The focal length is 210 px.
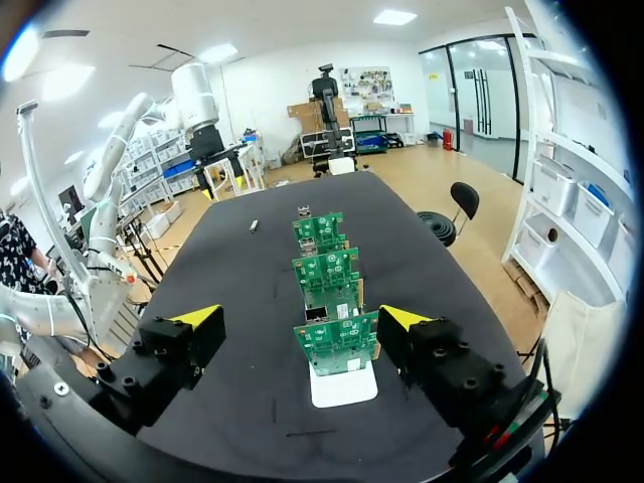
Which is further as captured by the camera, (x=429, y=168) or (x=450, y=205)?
(x=429, y=168)

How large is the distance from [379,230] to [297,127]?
376.4 cm

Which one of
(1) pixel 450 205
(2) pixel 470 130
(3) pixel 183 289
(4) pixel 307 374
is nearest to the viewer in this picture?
(4) pixel 307 374

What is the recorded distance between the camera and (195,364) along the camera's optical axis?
0.065m

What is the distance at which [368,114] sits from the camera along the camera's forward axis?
3586 mm

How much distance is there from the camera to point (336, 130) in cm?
228.4

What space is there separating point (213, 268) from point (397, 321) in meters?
0.467

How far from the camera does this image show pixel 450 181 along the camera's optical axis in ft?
7.128

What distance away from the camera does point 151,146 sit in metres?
3.305

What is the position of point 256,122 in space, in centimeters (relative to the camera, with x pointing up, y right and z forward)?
(212.6, -99.3, 353.3)

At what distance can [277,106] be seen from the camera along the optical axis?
3.403 meters

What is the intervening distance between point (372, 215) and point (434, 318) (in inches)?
12.53

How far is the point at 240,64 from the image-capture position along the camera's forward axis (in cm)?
288.3

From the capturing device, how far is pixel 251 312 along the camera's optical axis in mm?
342

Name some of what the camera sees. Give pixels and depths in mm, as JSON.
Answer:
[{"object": "module", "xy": [254, 226], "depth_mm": 579}, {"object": "boards", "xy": [324, 270], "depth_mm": 214}]

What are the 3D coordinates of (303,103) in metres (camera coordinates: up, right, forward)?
(2.439, -0.098, 3.399)

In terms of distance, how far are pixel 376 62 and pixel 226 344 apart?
4.711 m

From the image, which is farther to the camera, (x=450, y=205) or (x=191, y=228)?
(x=191, y=228)
